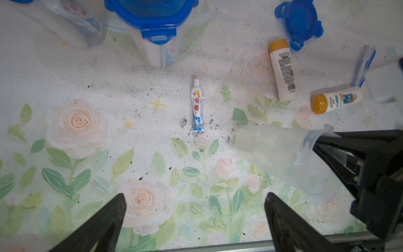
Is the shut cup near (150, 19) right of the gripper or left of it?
left
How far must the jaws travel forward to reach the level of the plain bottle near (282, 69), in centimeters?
about 24.6 cm
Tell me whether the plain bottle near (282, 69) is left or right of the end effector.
right
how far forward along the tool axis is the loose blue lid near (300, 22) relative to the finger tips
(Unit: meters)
about 0.315 m
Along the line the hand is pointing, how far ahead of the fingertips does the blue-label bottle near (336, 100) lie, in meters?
about 0.246 m
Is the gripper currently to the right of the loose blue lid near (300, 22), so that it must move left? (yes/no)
no
